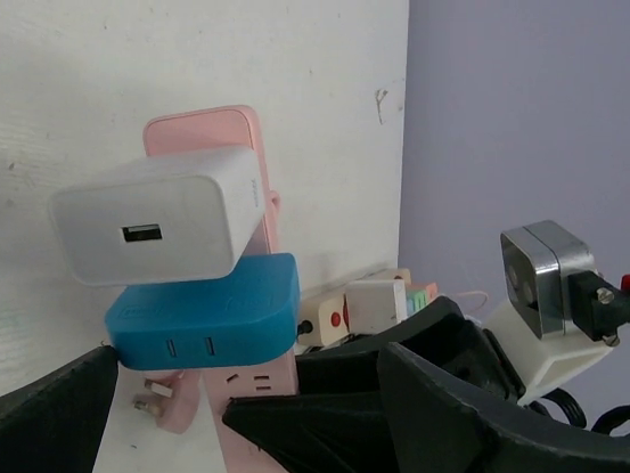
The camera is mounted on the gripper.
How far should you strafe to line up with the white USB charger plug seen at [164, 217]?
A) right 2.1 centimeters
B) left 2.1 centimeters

B

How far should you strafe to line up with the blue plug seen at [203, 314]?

left 1.4 centimeters

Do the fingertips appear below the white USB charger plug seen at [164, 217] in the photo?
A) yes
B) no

A

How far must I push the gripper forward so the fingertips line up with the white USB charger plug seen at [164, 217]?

1.2 centimeters

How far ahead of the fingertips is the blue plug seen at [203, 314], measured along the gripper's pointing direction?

0.6 centimeters

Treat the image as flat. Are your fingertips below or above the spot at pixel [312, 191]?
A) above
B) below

B

